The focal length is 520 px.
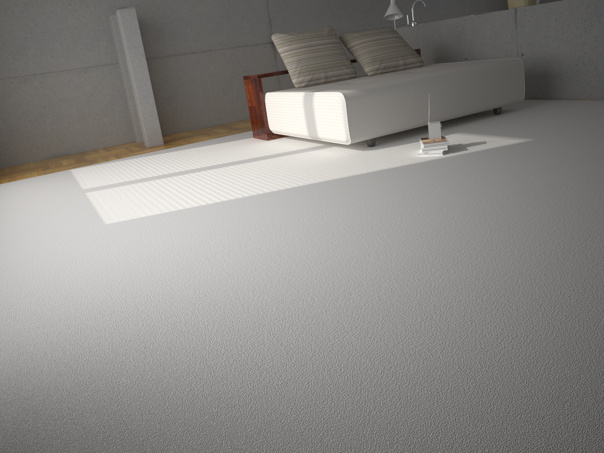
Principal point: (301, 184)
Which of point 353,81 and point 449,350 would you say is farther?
point 353,81

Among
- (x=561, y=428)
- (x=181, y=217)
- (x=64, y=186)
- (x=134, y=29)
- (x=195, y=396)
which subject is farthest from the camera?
(x=134, y=29)

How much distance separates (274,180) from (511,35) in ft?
12.2

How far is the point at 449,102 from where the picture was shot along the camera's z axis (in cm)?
478

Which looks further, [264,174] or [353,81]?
[353,81]

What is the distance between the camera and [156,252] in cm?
267

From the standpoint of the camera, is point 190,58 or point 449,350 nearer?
point 449,350

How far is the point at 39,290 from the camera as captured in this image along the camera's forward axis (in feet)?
7.87

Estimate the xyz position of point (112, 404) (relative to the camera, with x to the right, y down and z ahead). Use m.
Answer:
(-0.53, 0.62, 1.47)

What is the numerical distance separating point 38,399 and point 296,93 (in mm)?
3806

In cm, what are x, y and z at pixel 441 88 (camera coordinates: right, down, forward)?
(126, -87, 471)

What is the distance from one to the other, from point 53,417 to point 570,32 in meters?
5.62

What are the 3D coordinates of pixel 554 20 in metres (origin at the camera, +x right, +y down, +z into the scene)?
(2.64, -1.71, 5.44)

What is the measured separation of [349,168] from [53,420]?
275 cm

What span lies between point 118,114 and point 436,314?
644 centimetres

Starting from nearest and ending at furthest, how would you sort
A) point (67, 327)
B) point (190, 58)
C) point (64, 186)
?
point (67, 327) < point (64, 186) < point (190, 58)

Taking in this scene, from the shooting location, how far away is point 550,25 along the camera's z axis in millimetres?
5491

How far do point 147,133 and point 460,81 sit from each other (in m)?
3.82

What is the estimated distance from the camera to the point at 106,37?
7.01m

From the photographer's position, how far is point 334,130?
14.7 ft

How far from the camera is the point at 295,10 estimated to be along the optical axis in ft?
27.1

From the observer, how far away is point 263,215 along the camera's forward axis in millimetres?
3036

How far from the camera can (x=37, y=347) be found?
1.87 meters
